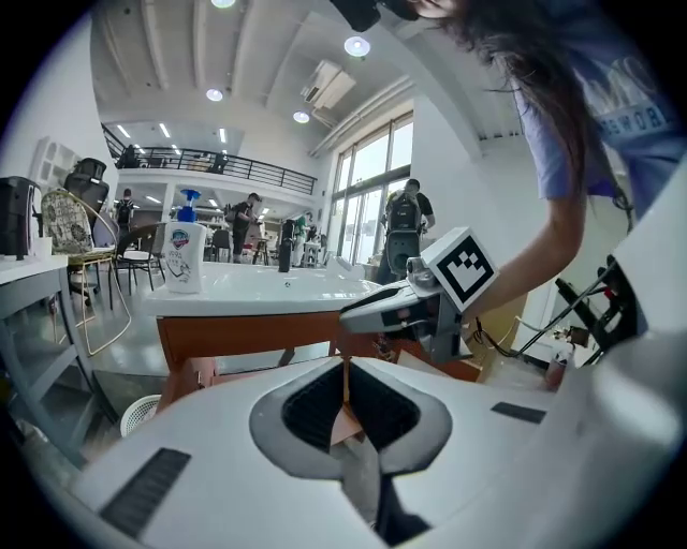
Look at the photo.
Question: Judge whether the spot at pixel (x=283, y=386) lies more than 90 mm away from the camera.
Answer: No

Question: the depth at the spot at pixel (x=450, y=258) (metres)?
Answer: Roughly 0.144 m from the viewpoint.

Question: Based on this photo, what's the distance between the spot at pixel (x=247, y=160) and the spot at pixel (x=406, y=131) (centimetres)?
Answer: ~486.6 cm

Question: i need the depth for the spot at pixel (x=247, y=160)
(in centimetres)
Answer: 419.3 cm from the camera.

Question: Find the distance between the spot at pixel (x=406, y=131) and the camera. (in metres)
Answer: Estimated at 2.973 m.

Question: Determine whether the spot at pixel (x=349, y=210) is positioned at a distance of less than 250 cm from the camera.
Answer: No

